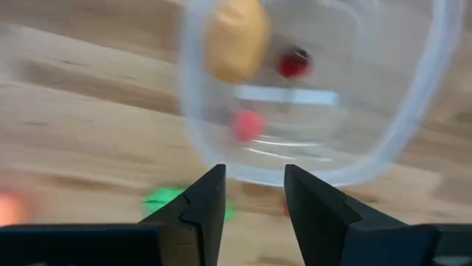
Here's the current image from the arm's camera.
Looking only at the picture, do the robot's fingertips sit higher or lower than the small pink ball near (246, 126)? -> The robot's fingertips are lower in the picture.
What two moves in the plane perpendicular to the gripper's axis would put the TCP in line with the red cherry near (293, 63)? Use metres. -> The in-plane displacement from the gripper axis to the red cherry near (293, 63) amounts to 0.032 m right and 0.045 m up.
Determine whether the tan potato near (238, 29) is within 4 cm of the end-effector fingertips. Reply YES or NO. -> NO.
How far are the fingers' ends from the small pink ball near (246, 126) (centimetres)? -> The small pink ball near (246, 126) is 11.3 cm away.
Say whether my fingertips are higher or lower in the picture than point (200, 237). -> In the picture, the fingertips appear higher than point (200, 237).
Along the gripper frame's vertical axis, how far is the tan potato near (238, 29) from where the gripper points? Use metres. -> The up/down offset of the tan potato near (238, 29) from the tool axis, in the gripper's frame, is 0.066 m up.
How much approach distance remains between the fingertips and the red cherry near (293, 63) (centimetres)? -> Something like 9.3 cm.
